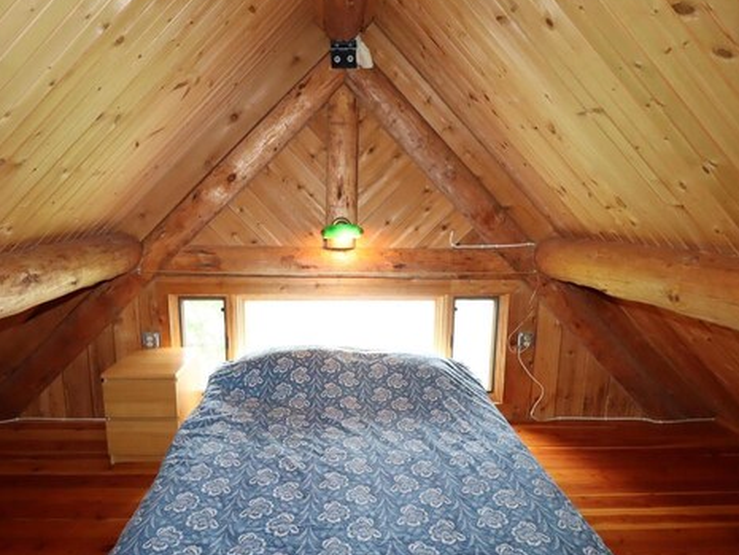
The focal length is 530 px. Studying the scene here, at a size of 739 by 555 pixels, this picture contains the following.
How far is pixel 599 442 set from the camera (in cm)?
354

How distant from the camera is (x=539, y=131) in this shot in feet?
7.66

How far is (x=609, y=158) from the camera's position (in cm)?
203

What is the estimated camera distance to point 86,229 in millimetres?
2774

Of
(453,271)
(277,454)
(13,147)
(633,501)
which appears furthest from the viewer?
(453,271)

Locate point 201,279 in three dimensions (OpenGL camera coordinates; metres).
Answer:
(-1.13, -0.01, -3.46)

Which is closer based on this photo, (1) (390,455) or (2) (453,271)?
(1) (390,455)

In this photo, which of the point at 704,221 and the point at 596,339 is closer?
the point at 704,221

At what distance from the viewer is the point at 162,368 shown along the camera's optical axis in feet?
10.1

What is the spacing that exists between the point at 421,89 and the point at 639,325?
1.95 meters

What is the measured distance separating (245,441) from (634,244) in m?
2.01

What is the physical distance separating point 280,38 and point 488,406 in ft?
7.23

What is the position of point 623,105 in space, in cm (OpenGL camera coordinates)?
(79, 54, -171)

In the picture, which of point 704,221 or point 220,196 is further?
point 220,196

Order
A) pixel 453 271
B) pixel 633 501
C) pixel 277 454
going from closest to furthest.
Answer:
pixel 277 454
pixel 633 501
pixel 453 271

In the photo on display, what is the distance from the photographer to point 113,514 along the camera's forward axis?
8.54 ft

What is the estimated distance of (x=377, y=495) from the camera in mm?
2029

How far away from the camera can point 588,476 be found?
10.3ft

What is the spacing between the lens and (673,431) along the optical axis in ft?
12.1

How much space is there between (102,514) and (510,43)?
285 centimetres

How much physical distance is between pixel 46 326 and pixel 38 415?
2.38 feet

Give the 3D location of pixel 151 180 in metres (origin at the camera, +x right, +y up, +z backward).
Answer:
(-1.23, 0.55, -2.92)

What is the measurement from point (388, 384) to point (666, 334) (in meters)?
1.67
